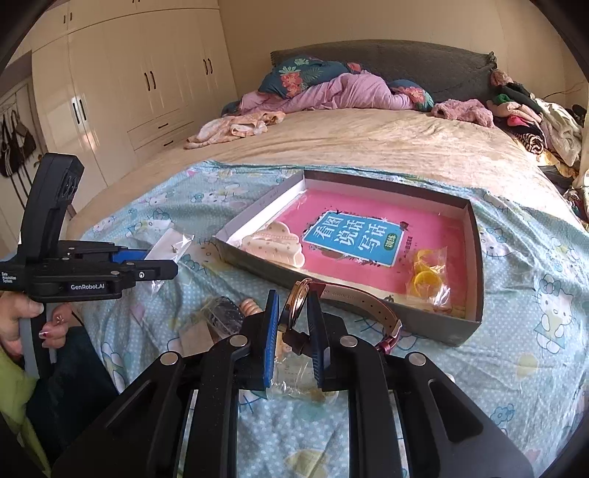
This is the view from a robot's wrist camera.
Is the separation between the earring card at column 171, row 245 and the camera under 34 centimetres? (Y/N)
Y

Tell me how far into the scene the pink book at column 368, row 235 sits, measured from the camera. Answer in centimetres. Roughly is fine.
28 centimetres

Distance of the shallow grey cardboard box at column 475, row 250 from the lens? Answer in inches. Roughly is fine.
8 inches

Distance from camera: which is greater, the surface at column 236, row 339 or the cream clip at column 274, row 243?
The cream clip at column 274, row 243

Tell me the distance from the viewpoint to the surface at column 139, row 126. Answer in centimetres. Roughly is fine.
159 centimetres

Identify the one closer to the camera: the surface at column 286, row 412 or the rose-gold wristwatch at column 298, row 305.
The rose-gold wristwatch at column 298, row 305

